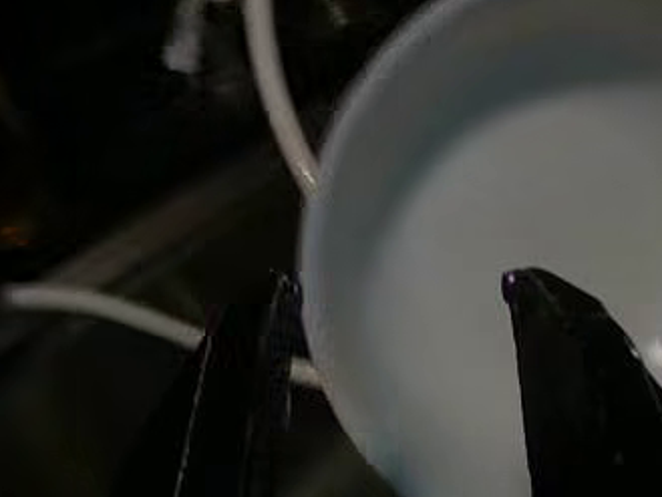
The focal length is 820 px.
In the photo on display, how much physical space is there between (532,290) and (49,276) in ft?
1.22

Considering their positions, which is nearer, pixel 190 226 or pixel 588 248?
pixel 588 248

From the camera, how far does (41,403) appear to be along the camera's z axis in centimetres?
40.4

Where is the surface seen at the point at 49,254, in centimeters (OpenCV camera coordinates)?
(-15.1, 0.3, 44.2)

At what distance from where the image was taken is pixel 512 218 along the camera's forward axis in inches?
7.08

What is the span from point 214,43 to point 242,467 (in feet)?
1.49

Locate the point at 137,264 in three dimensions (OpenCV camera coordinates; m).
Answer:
(-0.106, 0.008, 0.454)

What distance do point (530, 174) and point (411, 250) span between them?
0.104 feet

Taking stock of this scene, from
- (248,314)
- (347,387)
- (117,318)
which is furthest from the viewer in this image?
(117,318)

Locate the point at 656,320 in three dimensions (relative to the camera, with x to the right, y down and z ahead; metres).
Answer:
(0.071, 0.016, 0.179)

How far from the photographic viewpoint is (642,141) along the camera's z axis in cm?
18.0

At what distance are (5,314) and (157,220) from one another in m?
0.10

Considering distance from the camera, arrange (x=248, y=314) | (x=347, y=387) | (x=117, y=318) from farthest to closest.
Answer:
(x=117, y=318) > (x=347, y=387) > (x=248, y=314)

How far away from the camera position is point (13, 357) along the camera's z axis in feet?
1.33

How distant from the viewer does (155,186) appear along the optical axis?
0.48m

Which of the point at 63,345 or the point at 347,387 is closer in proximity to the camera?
the point at 347,387

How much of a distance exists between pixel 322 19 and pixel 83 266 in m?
0.27

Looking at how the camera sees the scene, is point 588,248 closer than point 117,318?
Yes

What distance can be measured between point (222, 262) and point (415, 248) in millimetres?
314

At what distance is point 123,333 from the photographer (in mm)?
438

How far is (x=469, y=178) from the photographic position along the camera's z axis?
17.8cm

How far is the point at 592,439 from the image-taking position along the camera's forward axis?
0.260ft

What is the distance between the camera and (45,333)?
418 millimetres
